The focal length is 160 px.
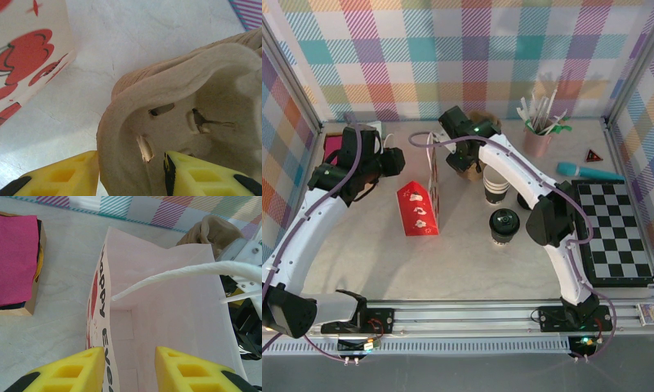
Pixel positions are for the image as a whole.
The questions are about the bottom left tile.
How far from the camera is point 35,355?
1.011 ft

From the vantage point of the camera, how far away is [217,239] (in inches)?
15.29

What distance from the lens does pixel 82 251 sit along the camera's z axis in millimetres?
423

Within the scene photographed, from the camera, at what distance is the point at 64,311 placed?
1.162ft

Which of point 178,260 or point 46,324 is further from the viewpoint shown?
point 46,324

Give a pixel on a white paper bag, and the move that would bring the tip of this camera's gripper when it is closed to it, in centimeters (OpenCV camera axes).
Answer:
[172, 318], offset (6.0, -0.1, 13.2)

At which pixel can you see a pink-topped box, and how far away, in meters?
[17,265], 0.310 meters

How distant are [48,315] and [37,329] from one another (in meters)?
0.034

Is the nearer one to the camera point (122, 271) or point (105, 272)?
point (105, 272)

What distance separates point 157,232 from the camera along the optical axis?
0.532 metres

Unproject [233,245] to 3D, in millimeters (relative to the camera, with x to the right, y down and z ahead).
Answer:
(110, -51, 166)

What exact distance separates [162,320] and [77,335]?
0.635 ft

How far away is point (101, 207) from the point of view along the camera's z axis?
1.584 feet

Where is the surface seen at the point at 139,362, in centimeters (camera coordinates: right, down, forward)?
(2.4, 14.7, 34.8)

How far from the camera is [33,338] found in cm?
31.8

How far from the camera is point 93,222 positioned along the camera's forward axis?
0.470 metres

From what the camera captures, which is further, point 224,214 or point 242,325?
point 224,214

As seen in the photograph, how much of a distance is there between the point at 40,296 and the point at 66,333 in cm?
10.3

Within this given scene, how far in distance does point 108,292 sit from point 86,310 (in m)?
0.263
